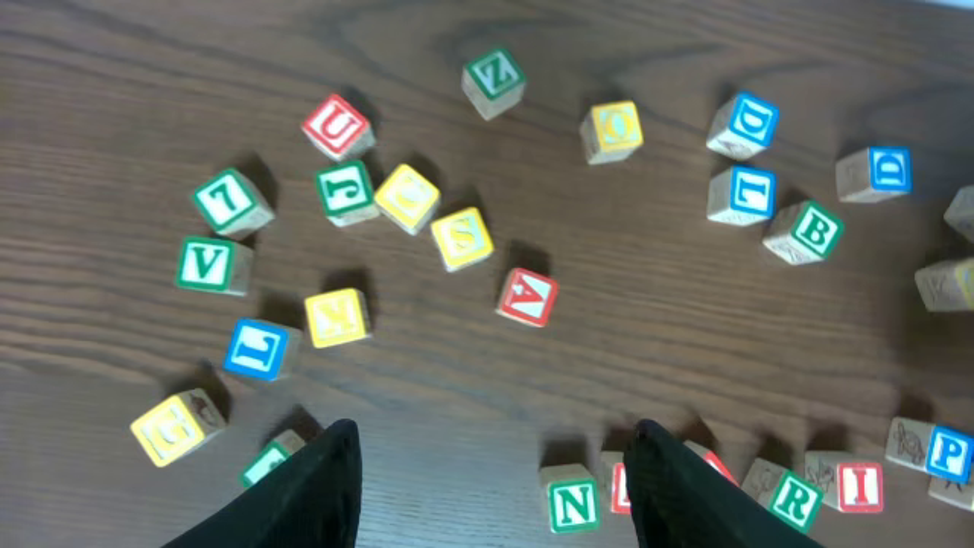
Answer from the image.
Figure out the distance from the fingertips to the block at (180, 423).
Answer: 257 mm
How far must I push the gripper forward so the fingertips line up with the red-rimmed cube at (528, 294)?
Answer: 196 mm
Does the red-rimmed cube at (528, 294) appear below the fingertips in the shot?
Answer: No
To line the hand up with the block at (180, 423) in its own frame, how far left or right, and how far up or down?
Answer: Left: 175 mm, down: 126 mm
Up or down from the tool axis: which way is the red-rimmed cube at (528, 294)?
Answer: Down
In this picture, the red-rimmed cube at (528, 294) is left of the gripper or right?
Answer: Right
